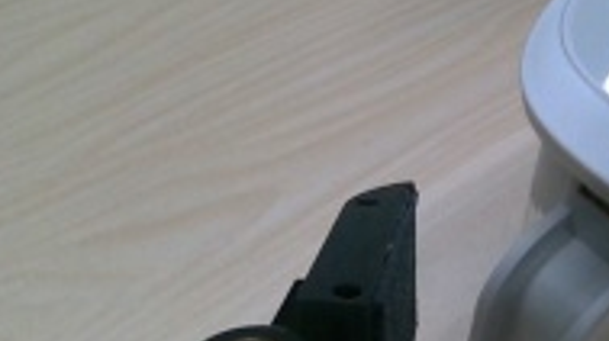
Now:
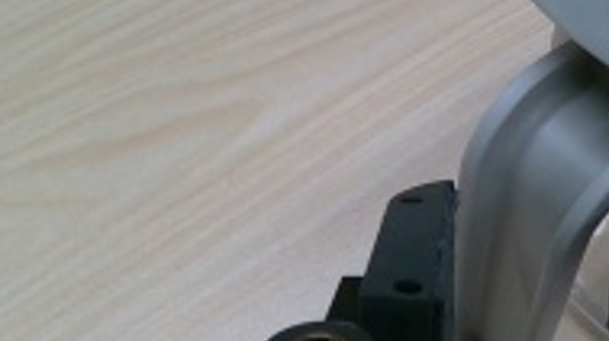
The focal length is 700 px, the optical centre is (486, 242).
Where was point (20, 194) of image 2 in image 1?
[72, 268]
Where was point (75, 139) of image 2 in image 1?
[118, 220]
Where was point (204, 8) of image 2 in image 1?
[228, 102]
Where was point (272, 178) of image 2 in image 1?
[288, 258]
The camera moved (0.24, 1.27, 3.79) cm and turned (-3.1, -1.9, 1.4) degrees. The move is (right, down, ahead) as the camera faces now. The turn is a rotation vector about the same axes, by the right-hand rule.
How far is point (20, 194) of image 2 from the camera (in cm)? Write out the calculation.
Same point in image 1: (72, 268)
Lens distortion: small
Without the rotation = (72, 268) rotated by (3.1, 1.9, -1.4) degrees = (103, 240)
Shift in x = 103 - 20 = 83 px
Pixels from centre = 103 - 486 = -383 px
Depth = (focal length * move right - pixels from centre * move ahead) / shift = (700 * 0.24 - (-383) * 3.79) / 83 = (168 - (-1451.57)) / 83 = 1619.57 / 83 = 19.5 cm
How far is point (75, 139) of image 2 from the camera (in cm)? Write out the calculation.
Same point in image 1: (118, 220)
Lens distortion: small
Without the rotation = (118, 220) rotated by (3.1, 1.9, -1.4) degrees = (145, 191)
Shift in x = 145 - 75 = 70 px
Pixels from centre = 145 - 486 = -341 px
Depth = (focal length * move right - pixels from centre * move ahead) / shift = (700 * 0.24 - (-341) * 3.79) / 70 = (168 - (-1292.39)) / 70 = 1460.39 / 70 = 20.9 cm
